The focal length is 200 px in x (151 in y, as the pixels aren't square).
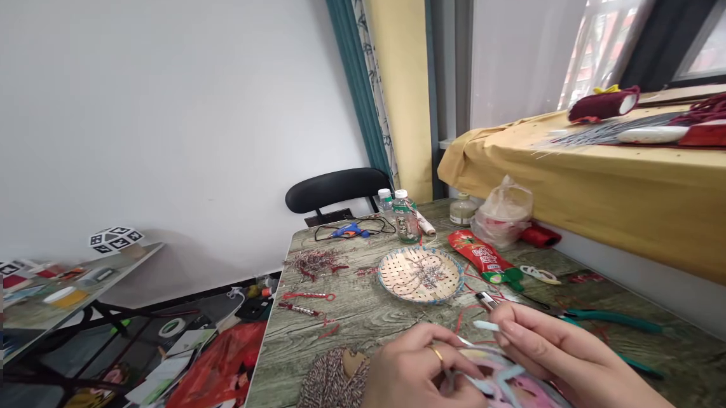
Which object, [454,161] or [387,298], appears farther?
[454,161]

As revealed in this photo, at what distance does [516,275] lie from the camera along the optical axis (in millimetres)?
450

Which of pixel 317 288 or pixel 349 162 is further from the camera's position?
pixel 349 162

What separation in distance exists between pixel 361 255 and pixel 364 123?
653 millimetres

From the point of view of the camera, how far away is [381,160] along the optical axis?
0.82 m

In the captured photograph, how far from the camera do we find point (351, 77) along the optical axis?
0.69 m

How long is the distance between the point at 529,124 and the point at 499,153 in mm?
216

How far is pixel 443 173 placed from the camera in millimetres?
662

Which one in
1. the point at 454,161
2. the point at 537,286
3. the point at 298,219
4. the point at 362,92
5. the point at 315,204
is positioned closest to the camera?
the point at 537,286

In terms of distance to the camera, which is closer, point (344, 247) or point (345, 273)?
point (345, 273)

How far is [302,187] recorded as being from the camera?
87.0 cm

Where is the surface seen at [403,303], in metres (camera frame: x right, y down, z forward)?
(0.083, 0.278, 0.426)

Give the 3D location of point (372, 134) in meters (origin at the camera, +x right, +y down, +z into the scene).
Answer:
(0.035, -0.357, 0.769)

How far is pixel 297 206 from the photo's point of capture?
0.90m

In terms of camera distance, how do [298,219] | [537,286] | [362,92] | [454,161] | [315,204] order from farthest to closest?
[298,219] > [315,204] > [362,92] > [454,161] > [537,286]

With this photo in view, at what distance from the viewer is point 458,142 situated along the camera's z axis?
591 mm

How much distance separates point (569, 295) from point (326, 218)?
0.94 m

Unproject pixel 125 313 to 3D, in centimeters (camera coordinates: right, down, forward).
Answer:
(-152.6, 93.3, 122.9)

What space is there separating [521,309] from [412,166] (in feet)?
2.07

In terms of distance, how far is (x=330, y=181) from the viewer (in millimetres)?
885

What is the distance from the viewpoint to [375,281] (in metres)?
0.50

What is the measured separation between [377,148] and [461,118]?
314mm

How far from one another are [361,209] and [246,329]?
95.5 cm
